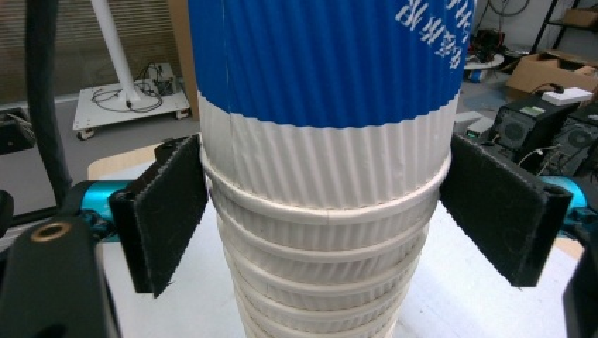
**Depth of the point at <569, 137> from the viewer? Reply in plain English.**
The depth is 1.44 metres.

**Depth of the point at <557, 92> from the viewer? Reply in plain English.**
The depth is 1.53 metres.

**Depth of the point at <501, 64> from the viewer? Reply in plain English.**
The depth is 3.03 metres.

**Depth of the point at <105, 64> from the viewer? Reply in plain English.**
The depth is 2.41 metres.

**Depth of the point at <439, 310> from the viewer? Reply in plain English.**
The depth is 0.33 metres.

